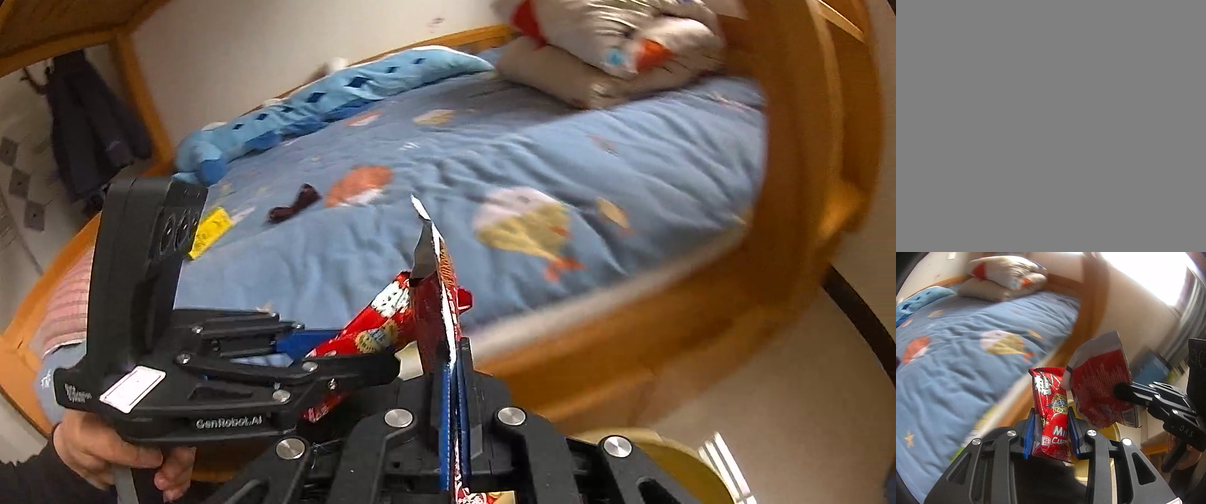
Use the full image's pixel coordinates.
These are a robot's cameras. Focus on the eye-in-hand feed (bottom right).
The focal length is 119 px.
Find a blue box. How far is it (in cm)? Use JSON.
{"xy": [1152, 370], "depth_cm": 68.4}
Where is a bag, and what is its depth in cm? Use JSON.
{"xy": [1101, 387], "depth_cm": 11.8}
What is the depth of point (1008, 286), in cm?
44.8
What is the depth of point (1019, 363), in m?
0.269
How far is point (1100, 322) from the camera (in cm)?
39.5
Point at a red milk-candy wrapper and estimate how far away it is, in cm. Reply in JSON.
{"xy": [1051, 405], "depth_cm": 10.9}
